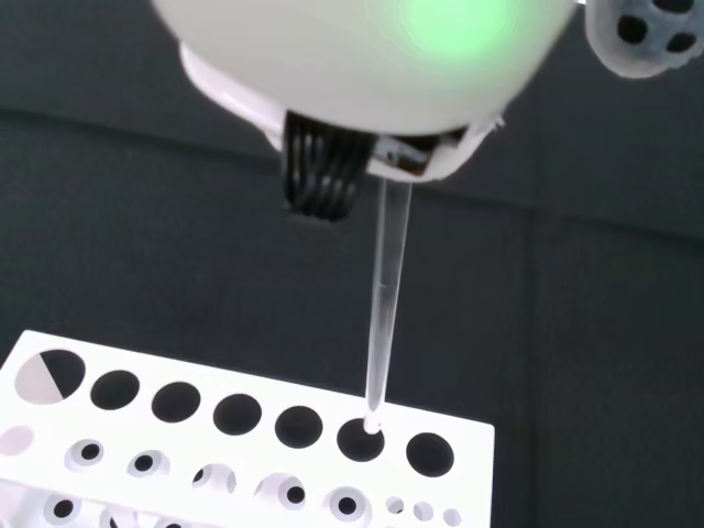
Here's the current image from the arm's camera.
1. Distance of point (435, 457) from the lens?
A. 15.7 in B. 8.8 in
A. 15.7 in
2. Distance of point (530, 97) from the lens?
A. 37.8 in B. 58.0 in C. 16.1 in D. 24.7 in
D. 24.7 in
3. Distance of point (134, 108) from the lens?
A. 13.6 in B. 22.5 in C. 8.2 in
B. 22.5 in
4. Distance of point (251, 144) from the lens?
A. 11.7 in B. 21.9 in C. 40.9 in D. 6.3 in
B. 21.9 in
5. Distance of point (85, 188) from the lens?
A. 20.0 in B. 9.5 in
A. 20.0 in
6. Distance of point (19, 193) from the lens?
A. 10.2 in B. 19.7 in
B. 19.7 in
